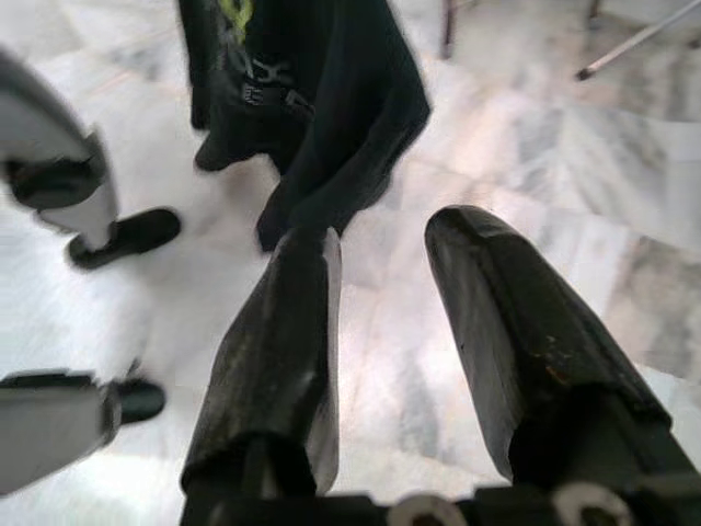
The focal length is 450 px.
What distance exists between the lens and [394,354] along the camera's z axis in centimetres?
82.5

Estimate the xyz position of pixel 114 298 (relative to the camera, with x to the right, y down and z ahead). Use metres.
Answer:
(-0.396, 0.069, 0.738)

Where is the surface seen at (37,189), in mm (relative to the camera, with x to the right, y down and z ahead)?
(-300, -66, 421)

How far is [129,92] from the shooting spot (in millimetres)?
849

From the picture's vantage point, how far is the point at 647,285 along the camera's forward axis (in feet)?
3.19

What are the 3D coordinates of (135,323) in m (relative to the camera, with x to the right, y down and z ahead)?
(-0.360, 0.111, 0.736)

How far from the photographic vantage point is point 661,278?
0.98 metres

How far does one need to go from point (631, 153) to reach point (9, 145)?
119.2 cm

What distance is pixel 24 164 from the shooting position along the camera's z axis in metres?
0.41

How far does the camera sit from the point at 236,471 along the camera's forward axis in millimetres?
70

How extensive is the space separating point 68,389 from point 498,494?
0.43m

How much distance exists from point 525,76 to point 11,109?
3.336ft

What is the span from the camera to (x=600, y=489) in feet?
0.21

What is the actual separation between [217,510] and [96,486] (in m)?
0.78

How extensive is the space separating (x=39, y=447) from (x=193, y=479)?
0.34 m

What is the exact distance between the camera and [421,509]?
2.47 inches

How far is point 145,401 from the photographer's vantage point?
693 mm

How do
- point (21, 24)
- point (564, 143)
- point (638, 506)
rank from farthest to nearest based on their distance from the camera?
1. point (564, 143)
2. point (21, 24)
3. point (638, 506)

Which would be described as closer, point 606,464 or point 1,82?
point 606,464

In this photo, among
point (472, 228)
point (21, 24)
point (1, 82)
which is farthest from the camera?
point (21, 24)

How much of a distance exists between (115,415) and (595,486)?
1.711 ft

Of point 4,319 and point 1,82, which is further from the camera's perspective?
point 4,319

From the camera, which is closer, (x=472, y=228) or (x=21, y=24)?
(x=472, y=228)
